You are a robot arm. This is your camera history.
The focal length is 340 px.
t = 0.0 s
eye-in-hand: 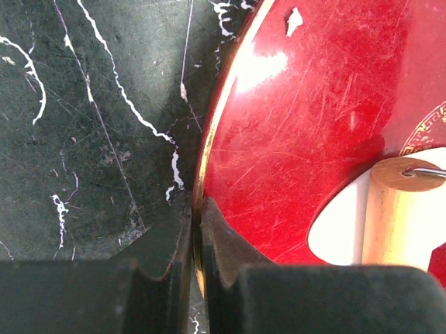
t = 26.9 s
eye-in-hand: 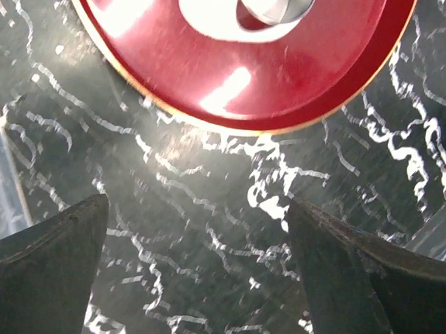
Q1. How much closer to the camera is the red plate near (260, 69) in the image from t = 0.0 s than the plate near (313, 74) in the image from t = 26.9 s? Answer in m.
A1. 0.180 metres

